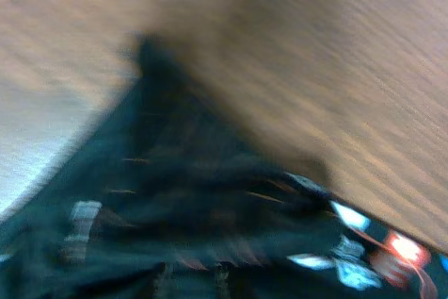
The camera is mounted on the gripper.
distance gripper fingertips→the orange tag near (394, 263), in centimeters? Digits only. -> 19.1
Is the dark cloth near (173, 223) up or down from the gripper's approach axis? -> down
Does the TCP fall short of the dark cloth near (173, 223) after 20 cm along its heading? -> Nope
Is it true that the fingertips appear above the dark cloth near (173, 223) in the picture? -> Nope
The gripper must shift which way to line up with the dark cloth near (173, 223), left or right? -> left
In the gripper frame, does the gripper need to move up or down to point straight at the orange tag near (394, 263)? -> down
